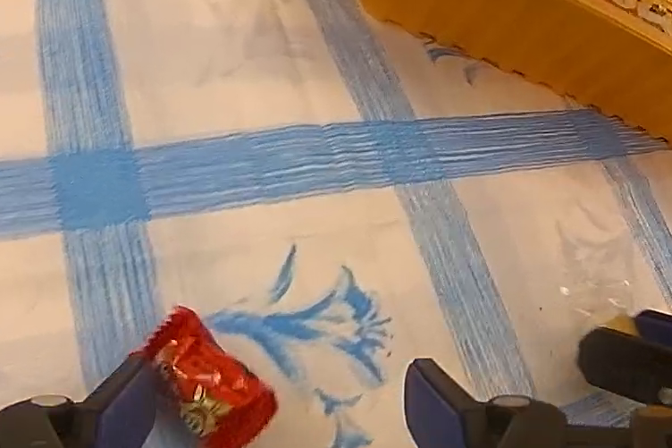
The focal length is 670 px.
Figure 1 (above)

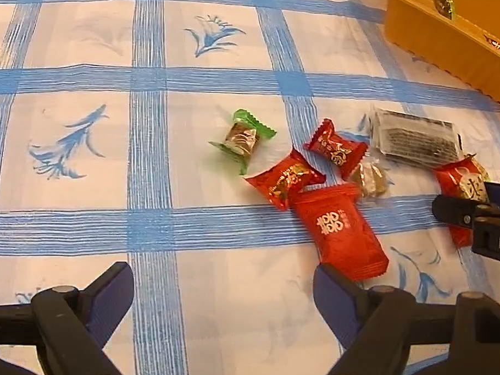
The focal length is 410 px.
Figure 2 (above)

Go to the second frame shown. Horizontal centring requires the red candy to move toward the left.
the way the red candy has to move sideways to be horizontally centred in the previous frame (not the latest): right.
